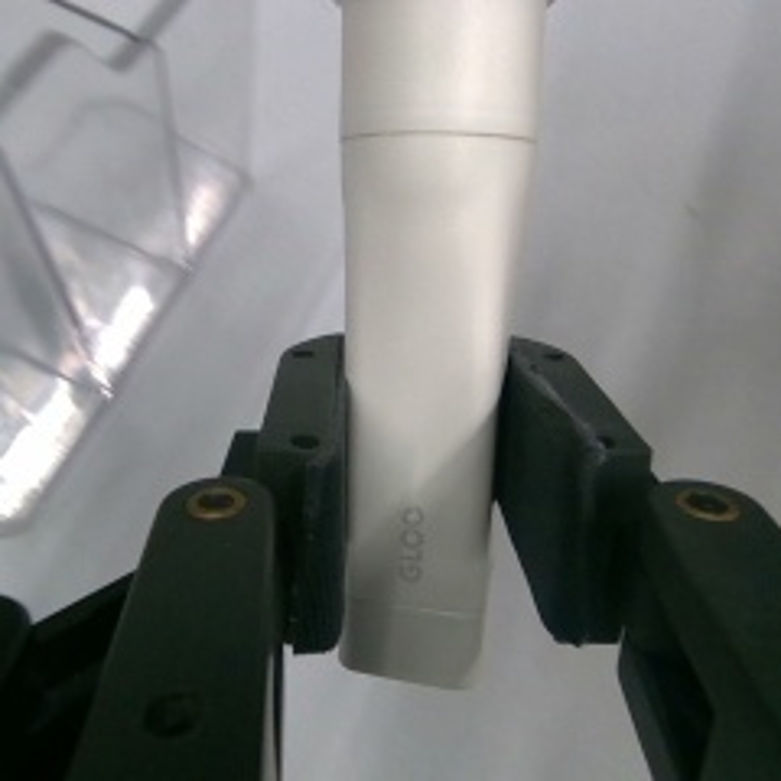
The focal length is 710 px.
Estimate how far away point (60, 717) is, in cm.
6.1
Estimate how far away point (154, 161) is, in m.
0.160
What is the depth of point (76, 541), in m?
0.169
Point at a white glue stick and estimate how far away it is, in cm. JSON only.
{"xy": [444, 56], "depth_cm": 8.2}
